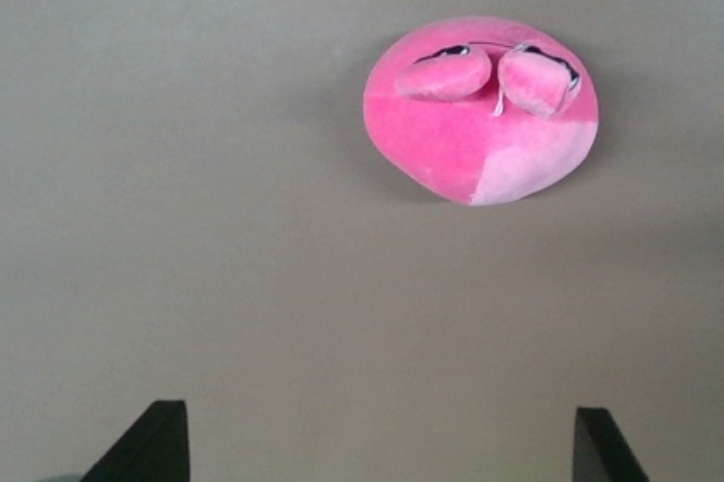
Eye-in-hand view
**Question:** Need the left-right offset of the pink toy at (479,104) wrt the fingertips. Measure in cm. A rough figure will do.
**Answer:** right: 5cm

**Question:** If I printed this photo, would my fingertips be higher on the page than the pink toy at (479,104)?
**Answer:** no

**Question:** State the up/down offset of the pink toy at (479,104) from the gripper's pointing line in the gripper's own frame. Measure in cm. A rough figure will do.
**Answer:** up: 10cm

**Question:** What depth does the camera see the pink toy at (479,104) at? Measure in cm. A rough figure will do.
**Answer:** about 43cm

